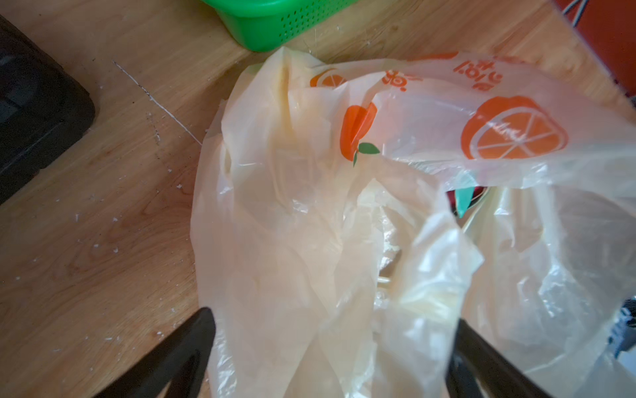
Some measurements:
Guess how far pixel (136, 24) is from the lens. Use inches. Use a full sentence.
In this image, the depth of pixel (136, 24) is roughly 9.7 inches.

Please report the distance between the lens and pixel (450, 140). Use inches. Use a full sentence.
Looking through the camera, pixel (450, 140) is about 6.1 inches away.

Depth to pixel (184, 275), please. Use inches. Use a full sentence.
The distance from the camera to pixel (184, 275) is 8.8 inches.

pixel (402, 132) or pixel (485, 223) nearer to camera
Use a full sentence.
Of the two, pixel (402, 132) and pixel (485, 223), the one nearest the camera is pixel (402, 132).

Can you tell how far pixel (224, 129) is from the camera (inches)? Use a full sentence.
The distance between the camera and pixel (224, 129) comes out to 6.1 inches.

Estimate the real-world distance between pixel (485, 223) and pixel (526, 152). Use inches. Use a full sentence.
Going straight from pixel (485, 223) to pixel (526, 152) covers 3.4 inches.

